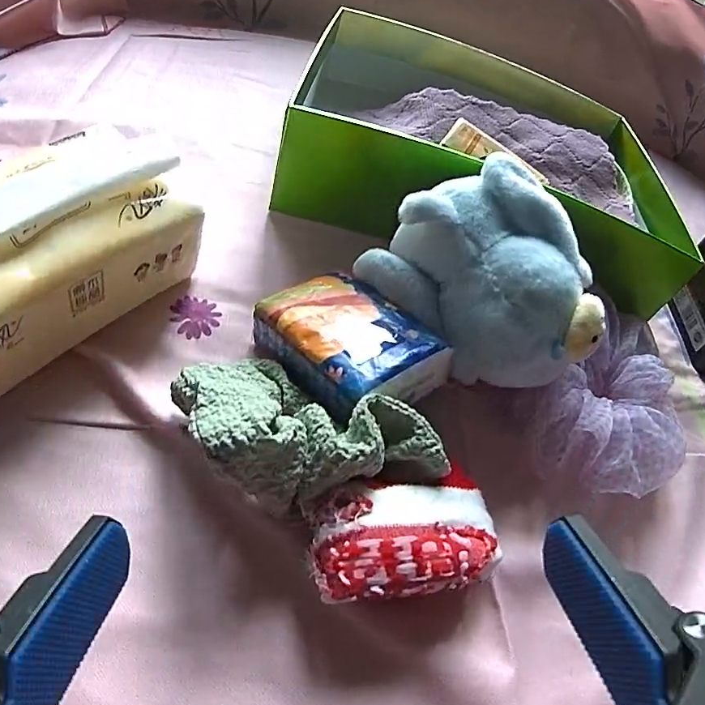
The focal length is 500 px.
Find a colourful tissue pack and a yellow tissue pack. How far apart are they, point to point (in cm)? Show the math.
Colourful tissue pack: pixel (329, 329), depth ≈ 19.9 cm
Yellow tissue pack: pixel (49, 245), depth ≈ 16.4 cm
Difference in the image plane ≈ 11.3 cm
Depth difference = 19.9 − 16.4 = 3.5 cm
Straight-line distance = √(difference in the image plane² + depth difference²) = √(11.3² + 3.5²) = 11.8 cm
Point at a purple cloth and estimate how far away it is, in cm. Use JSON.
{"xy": [572, 157], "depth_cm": 33.1}
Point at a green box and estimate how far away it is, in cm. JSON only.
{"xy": [347, 172], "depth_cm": 24.8}
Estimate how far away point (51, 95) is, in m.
0.285
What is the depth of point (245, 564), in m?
0.173
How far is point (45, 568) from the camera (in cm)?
15.0
